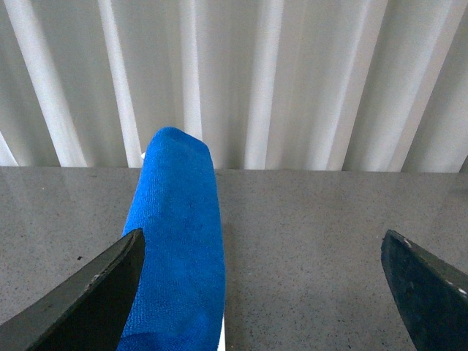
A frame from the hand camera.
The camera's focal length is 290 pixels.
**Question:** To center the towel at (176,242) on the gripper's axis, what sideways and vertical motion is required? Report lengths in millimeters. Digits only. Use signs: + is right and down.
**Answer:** [-58, 104]

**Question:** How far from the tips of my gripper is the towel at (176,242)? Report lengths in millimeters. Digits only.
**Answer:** 165

